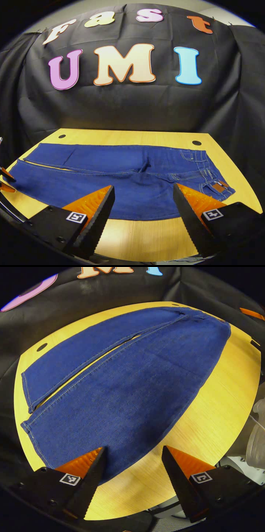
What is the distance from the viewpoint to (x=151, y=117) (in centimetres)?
74.0

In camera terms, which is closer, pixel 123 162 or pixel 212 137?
pixel 123 162

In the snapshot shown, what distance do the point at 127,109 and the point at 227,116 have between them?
73.5cm

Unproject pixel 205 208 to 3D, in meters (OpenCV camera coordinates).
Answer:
(0.066, 0.080, 0.072)

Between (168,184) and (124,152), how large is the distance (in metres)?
0.250

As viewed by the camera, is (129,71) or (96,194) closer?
(96,194)

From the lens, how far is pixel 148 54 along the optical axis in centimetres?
55.7

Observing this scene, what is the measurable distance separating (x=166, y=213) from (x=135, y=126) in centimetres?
61.7

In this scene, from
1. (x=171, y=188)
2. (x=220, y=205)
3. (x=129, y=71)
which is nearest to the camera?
(x=220, y=205)

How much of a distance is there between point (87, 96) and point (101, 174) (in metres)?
0.566

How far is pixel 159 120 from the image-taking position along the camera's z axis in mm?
744

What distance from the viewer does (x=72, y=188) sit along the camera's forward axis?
0.320 m

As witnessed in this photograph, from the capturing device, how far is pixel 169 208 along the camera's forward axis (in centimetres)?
24.9

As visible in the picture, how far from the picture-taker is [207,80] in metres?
0.589

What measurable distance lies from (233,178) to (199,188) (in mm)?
181

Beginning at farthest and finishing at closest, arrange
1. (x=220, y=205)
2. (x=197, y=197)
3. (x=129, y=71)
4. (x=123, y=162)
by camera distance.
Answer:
(x=129, y=71) → (x=123, y=162) → (x=197, y=197) → (x=220, y=205)

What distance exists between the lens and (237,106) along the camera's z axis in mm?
605

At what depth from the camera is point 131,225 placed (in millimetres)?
212

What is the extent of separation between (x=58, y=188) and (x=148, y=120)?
649 millimetres

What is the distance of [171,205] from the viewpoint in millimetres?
256

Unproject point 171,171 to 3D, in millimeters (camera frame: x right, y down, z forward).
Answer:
(137, 161, 392)

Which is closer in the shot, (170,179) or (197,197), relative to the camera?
(197,197)

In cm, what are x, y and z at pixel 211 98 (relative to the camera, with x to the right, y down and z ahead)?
(53.1, -26.7, 64.6)
